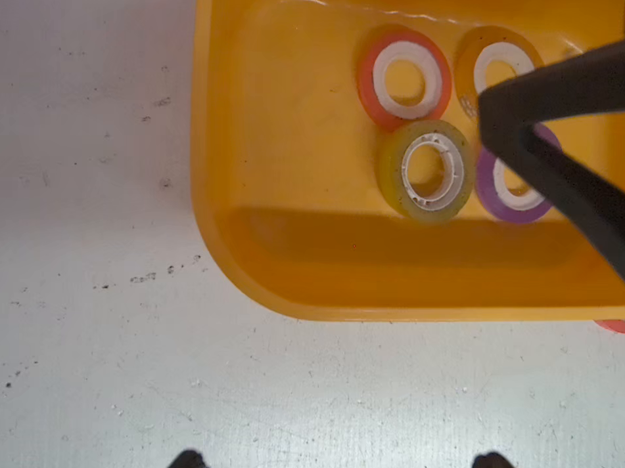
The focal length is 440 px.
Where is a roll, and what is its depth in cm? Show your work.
Position in the image: (433, 134)
Endpoints: (414, 122), (433, 223)
Size in the image = √((433 − 414)² + (223 − 122)²) = 103 px
Actual size ≈ 4.9 cm
Distance = focal length × actual size ÷ size in the image = 440 × 4.9 ÷ 103 = 20.9 cm
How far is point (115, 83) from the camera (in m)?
0.215
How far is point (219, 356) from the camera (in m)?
0.222
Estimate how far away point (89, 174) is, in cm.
21.1
